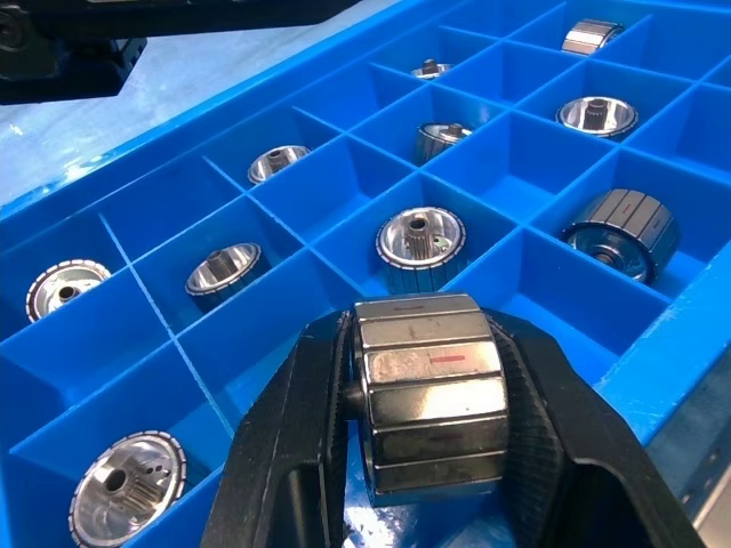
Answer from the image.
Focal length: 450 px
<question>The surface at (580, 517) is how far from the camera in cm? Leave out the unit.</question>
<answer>6.0</answer>
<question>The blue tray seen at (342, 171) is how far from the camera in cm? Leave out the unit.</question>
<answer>21.4</answer>
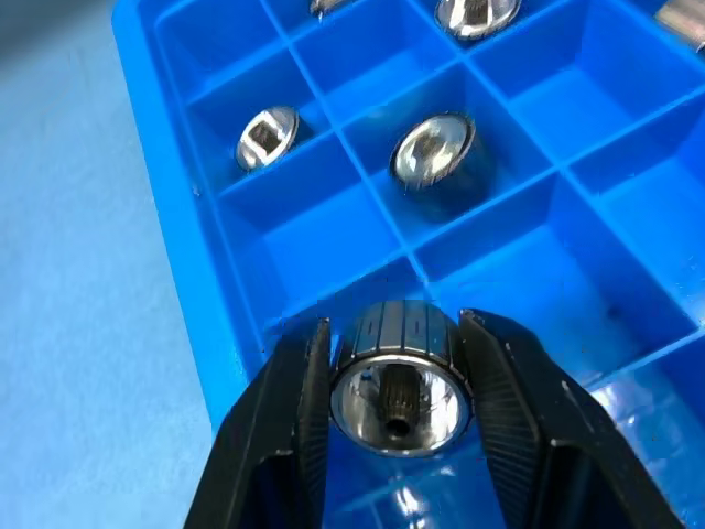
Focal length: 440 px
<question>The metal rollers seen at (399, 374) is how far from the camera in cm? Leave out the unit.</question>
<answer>9.6</answer>
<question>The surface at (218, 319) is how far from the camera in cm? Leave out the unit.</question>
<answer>11.4</answer>
